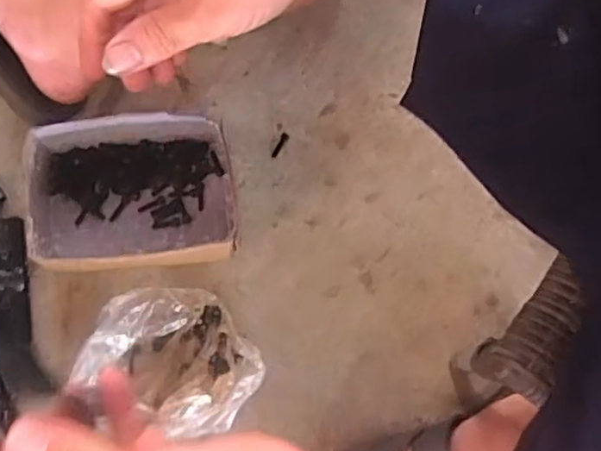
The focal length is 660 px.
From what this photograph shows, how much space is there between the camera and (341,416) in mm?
707

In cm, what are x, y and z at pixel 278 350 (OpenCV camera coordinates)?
(-2.5, 13.0, 70.9)

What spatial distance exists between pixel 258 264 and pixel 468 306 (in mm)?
229

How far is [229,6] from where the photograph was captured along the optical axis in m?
0.327

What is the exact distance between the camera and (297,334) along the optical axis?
713mm

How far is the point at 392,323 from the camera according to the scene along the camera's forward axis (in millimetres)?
723

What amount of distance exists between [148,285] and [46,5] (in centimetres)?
30.2

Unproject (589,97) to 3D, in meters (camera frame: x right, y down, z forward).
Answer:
(0.195, -0.088, 0.456)

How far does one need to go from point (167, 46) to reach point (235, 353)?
1.357ft

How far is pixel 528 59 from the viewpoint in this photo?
0.457 meters

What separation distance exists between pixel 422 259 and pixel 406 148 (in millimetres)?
125

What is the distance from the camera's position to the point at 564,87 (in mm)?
456

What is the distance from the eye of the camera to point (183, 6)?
1.097 ft

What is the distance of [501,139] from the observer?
0.487 meters

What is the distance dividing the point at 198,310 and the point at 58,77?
0.918 feet

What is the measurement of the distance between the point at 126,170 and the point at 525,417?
456 mm

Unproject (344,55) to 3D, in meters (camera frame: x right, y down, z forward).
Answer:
(0.050, -0.200, 0.766)

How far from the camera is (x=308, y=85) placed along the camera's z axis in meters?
0.759
